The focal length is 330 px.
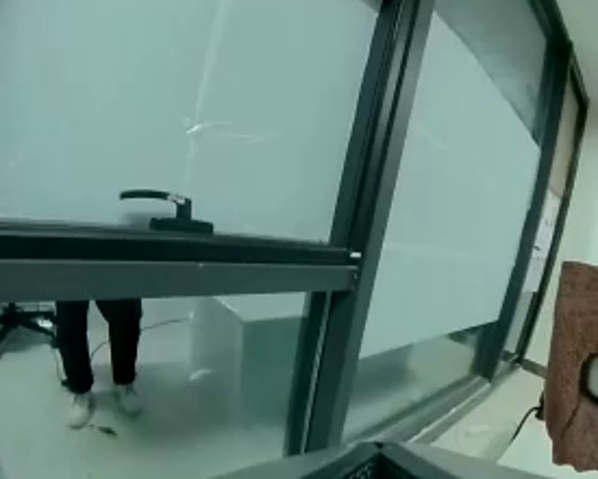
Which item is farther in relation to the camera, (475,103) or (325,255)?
(475,103)

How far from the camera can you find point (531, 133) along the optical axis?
5.407 ft

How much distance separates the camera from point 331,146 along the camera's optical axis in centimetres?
82.8

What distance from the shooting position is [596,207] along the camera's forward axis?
2217 millimetres

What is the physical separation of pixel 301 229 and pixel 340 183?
0.166m

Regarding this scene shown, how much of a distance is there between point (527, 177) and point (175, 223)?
2.007 metres

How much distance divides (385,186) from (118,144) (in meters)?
0.605

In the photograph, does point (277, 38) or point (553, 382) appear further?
point (277, 38)

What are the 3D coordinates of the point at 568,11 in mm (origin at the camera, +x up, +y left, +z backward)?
(1534, -1562, -1445)

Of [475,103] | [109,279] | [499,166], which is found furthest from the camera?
[499,166]

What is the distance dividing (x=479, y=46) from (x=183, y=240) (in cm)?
131.7

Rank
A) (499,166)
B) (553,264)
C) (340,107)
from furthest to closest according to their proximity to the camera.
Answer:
1. (553,264)
2. (499,166)
3. (340,107)

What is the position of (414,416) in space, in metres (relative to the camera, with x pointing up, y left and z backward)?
(-0.952, -0.587, -1.516)

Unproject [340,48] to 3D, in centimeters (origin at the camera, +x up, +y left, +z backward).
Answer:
(47.8, -8.4, -78.1)

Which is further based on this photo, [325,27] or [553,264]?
[553,264]

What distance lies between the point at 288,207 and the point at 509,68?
1394mm

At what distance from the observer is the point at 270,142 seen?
731 mm

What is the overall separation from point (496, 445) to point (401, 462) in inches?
82.92

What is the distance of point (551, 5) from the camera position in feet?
4.666

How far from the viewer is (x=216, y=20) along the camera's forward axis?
60.6 cm

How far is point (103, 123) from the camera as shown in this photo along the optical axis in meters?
0.539

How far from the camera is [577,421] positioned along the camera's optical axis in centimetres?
12.4

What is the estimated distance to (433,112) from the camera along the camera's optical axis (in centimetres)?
101.7
